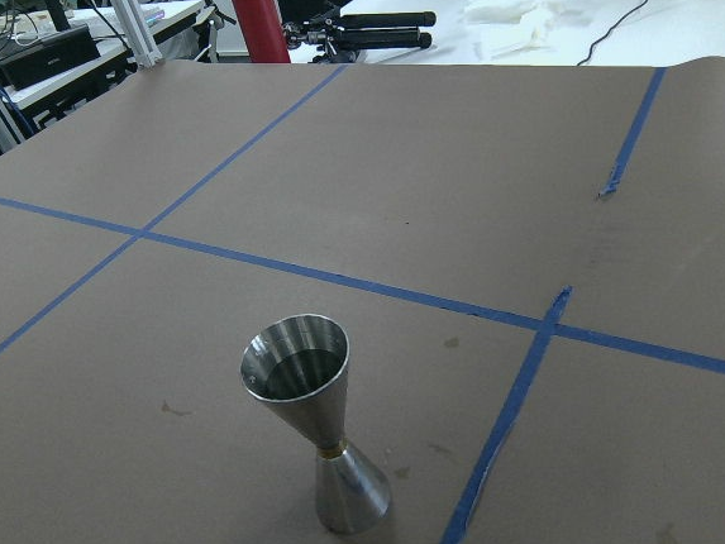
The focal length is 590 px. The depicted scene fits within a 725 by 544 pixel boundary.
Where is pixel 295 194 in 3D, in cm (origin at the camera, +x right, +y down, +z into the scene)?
(-6.6, -7.7, 57.9)

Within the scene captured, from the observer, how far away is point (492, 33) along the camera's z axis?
1052mm

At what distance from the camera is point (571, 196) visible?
0.484 m

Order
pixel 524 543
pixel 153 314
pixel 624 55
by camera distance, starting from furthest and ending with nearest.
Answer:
pixel 624 55
pixel 153 314
pixel 524 543

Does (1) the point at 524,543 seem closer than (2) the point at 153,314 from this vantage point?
Yes

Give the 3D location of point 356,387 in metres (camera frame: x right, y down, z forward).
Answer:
(-0.004, 0.074, 0.377)

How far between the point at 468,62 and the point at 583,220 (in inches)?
24.66

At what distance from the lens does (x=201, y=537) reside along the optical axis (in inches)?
12.55

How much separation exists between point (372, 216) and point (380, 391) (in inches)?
7.74

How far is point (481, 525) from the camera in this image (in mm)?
293

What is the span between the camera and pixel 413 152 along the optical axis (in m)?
0.594

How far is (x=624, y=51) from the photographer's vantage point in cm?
90.9

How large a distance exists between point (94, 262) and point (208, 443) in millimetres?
276

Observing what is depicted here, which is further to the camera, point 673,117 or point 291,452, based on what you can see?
point 673,117

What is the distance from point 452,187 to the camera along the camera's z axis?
0.532 meters

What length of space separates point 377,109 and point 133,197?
11.57 inches

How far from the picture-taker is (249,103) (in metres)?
0.786

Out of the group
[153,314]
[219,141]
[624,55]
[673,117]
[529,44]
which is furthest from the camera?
[529,44]

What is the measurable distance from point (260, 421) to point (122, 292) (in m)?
0.215

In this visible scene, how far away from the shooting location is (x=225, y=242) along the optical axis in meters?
0.539

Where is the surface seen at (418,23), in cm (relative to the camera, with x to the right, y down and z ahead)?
(9.9, -44.1, 104.7)

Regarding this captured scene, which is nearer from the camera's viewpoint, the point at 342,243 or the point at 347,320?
the point at 347,320

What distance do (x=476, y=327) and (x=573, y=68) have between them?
0.409 meters
